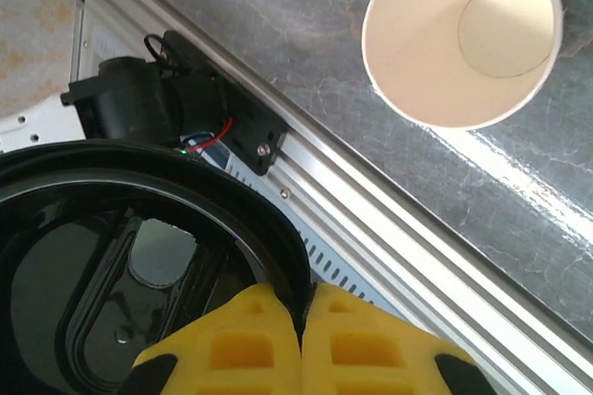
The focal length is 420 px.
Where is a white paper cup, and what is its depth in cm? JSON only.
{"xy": [463, 22], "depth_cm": 27.9}
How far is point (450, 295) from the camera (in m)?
0.342
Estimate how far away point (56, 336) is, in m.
0.097
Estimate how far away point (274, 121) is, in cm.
40.7
